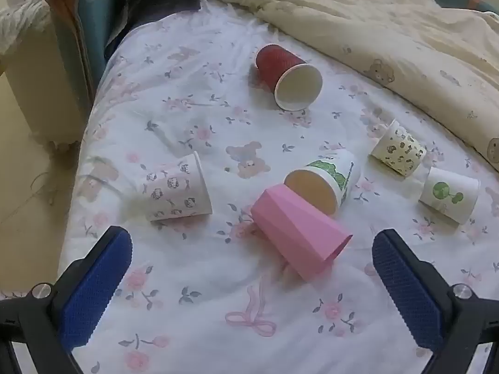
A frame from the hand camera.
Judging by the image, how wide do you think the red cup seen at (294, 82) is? 7.3cm wide.
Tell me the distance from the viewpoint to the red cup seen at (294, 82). The camera is 44.3cm from the red cup seen at (294, 82).
